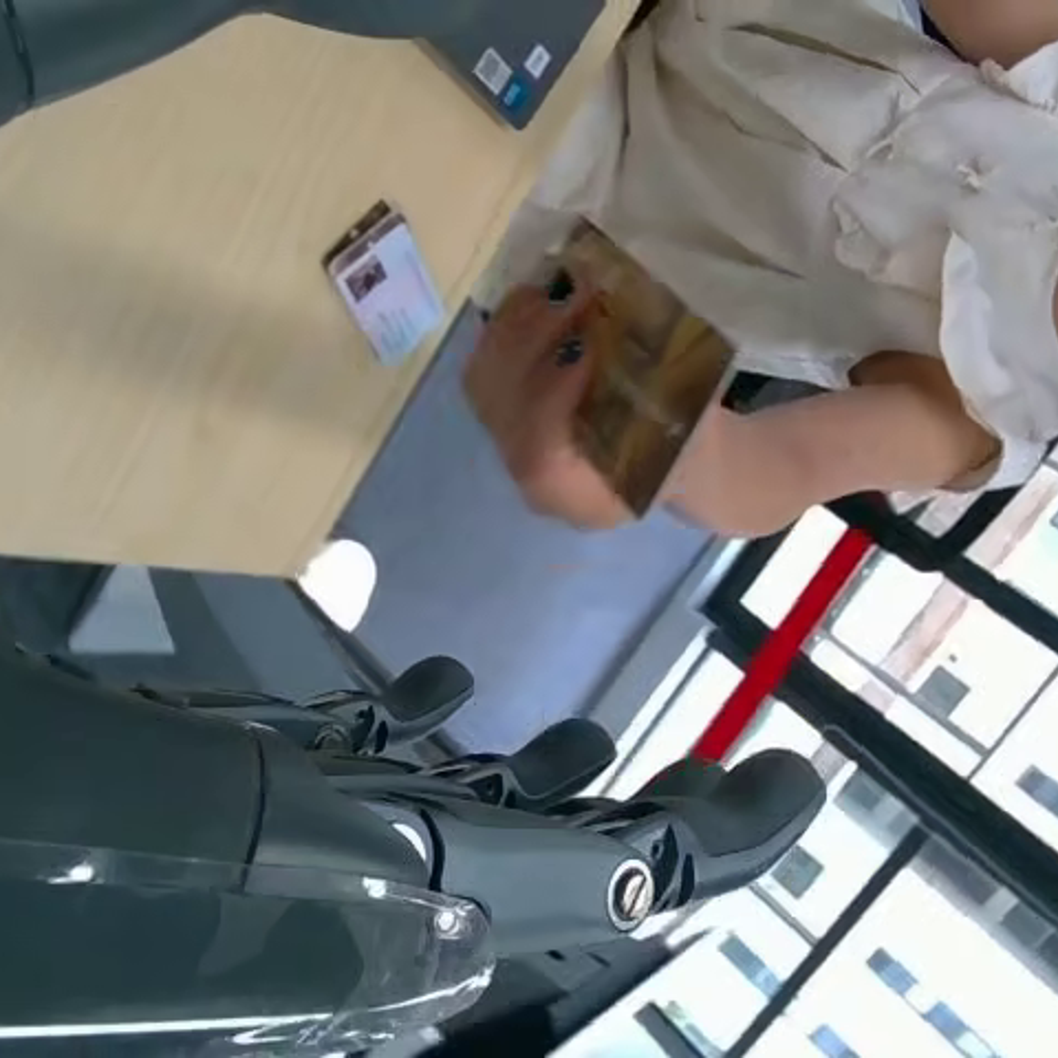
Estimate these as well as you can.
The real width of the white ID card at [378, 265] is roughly 5.3cm.
